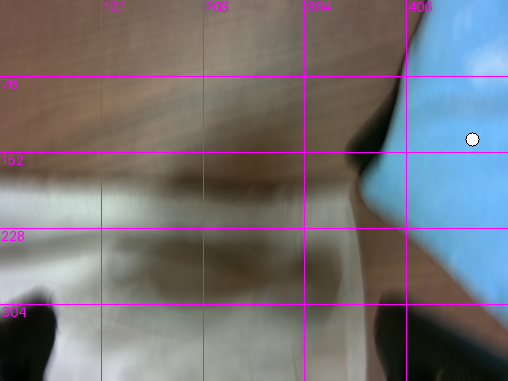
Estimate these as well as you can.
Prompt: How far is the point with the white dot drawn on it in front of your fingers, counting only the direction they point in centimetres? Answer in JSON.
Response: {"answer_cm": 9.2}

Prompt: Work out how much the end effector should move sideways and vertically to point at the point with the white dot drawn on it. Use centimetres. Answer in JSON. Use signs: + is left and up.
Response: {"left_cm": -12.7, "up_cm": 2.4}

